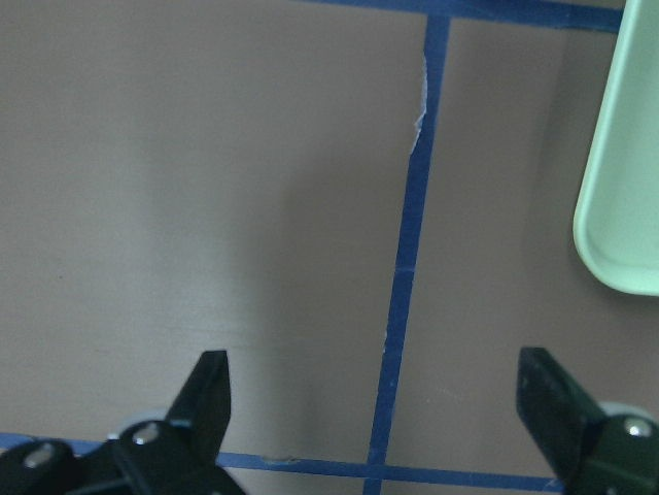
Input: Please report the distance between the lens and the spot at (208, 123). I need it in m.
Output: about 0.214 m
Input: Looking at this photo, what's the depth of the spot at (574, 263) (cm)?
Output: about 23.2 cm
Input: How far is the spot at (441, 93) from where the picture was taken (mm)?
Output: about 210 mm
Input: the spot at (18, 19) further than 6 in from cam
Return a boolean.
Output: true
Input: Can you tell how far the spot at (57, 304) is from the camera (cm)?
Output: about 24.0 cm
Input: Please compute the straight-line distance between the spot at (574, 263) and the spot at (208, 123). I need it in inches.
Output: about 7.2 in
